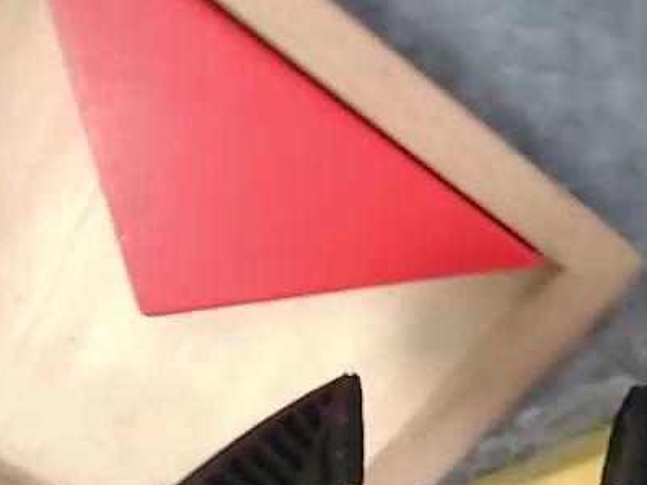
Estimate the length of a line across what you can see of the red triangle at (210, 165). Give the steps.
Real span ≈ 4.4 cm
Edges: (129, 272), (289, 64)
Span in pixels = √((289 - 129)² + (272 - 64)²) = 262 px
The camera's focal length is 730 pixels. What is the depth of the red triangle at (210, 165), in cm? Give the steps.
Distance from the camera = focal length · real span / span in pixels = 730 · 4.4 / 262 = 12.3 cm
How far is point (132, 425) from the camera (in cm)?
14.3
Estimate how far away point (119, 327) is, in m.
0.136
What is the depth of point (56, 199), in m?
0.127
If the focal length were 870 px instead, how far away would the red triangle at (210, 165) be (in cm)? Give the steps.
Distance from the camera = focal length · real span / span in pixels = 870 · 4.4 / 262 = 14.6 cm
